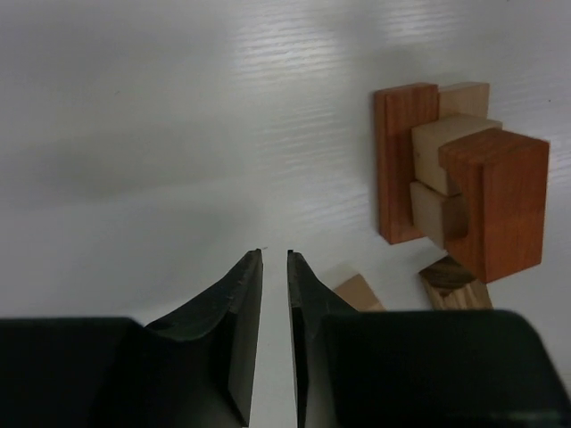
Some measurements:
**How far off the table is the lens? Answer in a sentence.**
The camera is at 18.1 centimeters.

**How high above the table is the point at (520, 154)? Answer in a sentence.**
Its height is 7.2 centimeters.

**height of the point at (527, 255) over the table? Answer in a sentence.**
Its height is 7.3 centimeters.

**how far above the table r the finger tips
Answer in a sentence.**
The drop is 5.4 centimeters.

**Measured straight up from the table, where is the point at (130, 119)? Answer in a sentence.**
It's 0.0 centimeters up.

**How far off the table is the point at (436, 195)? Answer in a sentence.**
Its height is 3.6 centimeters.

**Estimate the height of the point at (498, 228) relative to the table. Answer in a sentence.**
It's 7.3 centimeters up.

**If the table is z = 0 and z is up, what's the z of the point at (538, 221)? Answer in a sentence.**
Its height is 7.3 centimeters.

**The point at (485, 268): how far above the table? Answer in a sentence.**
It's 7.3 centimeters up.

